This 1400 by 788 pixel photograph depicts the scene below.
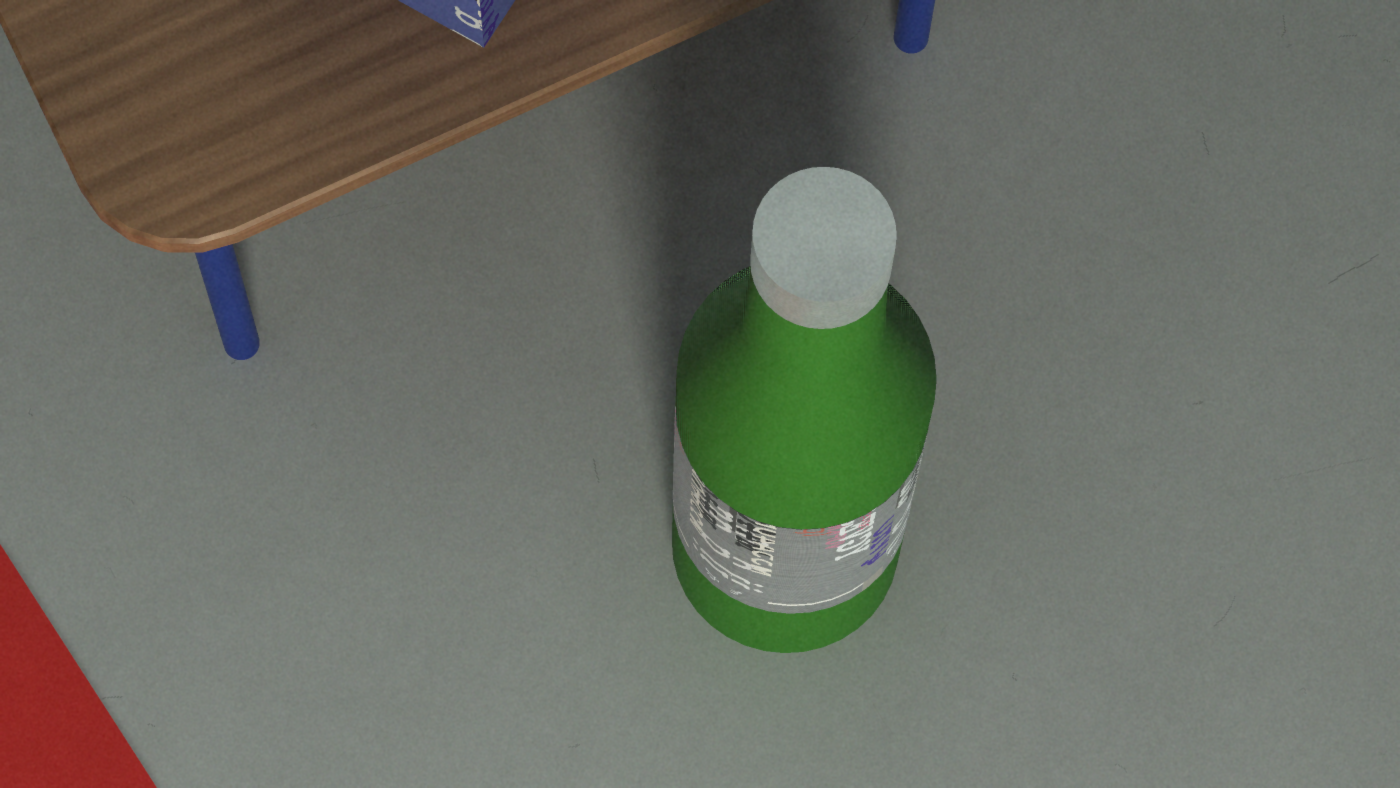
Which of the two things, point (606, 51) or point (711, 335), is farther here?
point (606, 51)

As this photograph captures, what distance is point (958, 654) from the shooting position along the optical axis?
102.7 cm

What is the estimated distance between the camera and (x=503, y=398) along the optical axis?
1.047 meters

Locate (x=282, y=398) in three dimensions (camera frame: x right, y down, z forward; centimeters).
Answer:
(-11.1, 0.1, 104.6)

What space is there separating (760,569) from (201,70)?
18.1cm

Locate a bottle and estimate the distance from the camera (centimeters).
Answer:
(800, 422), 87.2 centimeters

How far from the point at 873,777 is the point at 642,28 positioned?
0.209 metres

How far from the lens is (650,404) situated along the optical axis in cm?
104.7

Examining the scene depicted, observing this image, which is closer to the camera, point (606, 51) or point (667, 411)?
point (606, 51)

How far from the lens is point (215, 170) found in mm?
932

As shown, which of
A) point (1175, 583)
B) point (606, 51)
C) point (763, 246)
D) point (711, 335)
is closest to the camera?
point (763, 246)

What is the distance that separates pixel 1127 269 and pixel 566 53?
195 mm

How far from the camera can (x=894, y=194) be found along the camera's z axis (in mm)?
1067

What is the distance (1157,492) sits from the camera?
1.041m

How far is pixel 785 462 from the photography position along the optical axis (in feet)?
2.902

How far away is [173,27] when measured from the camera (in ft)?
3.094

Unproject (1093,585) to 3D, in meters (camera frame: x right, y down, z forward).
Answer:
(0.104, 0.050, 1.033)

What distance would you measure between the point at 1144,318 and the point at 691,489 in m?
0.176
